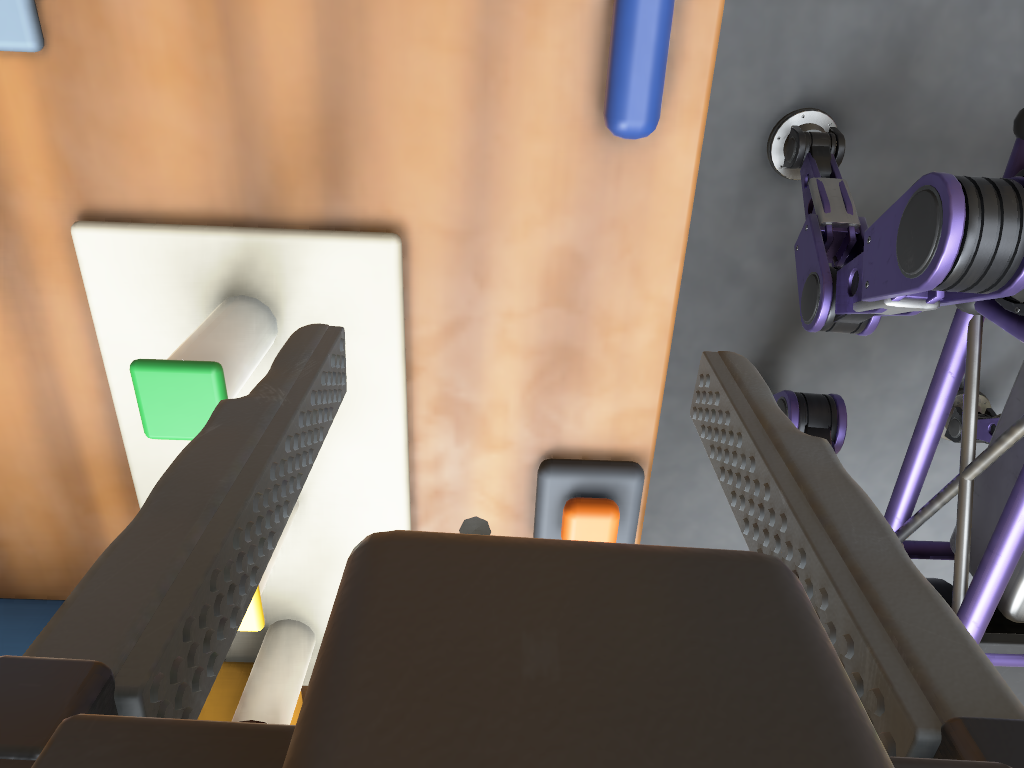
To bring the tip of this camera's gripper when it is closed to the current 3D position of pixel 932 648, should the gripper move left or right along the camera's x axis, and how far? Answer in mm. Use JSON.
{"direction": "right", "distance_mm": 48}

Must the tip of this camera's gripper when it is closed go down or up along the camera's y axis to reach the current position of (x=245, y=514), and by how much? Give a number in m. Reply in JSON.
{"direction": "down", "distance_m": 0.022}

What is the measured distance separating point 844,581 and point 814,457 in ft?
0.10

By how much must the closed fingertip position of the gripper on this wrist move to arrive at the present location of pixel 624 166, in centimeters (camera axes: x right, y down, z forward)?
(4.1, -8.0, 10.9)

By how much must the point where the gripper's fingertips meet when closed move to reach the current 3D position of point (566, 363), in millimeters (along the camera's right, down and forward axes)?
(22, -6, 149)

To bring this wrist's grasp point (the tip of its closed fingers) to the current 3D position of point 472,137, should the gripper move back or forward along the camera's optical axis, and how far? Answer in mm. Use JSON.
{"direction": "forward", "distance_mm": 105}

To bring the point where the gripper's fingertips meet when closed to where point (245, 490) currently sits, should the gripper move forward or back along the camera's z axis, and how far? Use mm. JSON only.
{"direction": "back", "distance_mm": 62}

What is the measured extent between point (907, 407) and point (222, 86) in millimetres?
1202

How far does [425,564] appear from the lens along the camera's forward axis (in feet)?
0.15

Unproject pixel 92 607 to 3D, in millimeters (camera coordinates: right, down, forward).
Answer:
(-48, 26, 83)

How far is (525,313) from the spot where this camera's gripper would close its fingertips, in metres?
0.14

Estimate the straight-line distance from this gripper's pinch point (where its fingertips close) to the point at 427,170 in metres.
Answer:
0.14

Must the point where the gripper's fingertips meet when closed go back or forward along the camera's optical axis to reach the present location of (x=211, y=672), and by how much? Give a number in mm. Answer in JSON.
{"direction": "back", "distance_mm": 75}

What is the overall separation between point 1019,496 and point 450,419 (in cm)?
49.6

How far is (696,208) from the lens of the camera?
40.83 inches

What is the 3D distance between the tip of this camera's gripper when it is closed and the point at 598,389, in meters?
0.16

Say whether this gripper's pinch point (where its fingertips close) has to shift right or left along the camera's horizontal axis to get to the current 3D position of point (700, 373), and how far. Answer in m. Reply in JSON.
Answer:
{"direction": "right", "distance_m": 0.041}

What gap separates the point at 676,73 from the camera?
0.26m

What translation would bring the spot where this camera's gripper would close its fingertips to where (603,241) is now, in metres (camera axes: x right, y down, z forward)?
(0.035, -0.054, 0.123)

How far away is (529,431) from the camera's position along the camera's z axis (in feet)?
1.09
